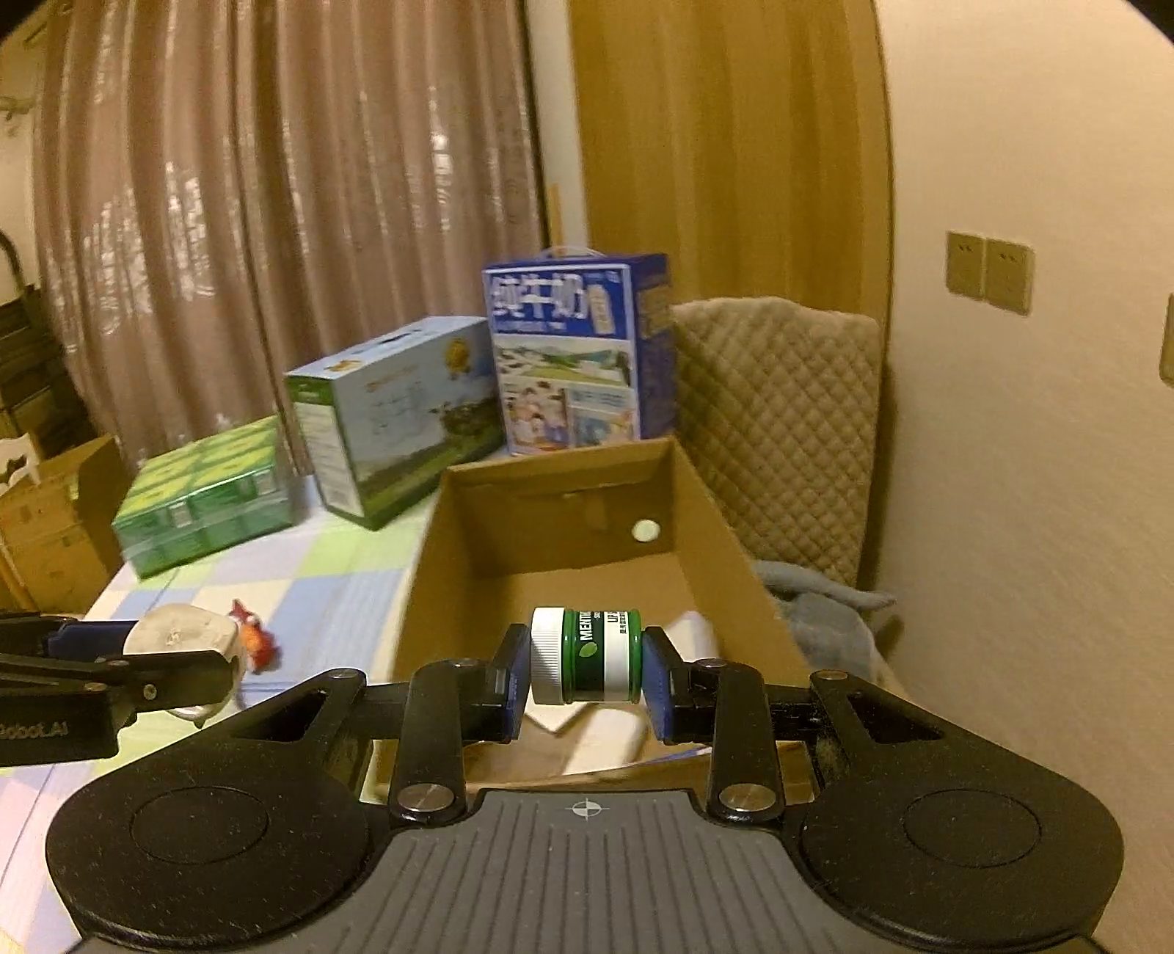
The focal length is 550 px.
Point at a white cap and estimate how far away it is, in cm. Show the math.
Pixel: (548, 617)
Opposite edges: (546, 704), (547, 607)
Apparent span = √((547 − 546)² + (704 − 607)²) = 97 px
Actual span ≈ 2.6 cm
Depth = focal length × actual span ÷ apparent span = 550 × 2.6 ÷ 97 = 14.7 cm
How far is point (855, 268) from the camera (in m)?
0.74
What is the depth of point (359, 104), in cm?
113.5
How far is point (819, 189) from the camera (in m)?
0.68
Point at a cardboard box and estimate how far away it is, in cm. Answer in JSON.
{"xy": [585, 352], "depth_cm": 64.0}
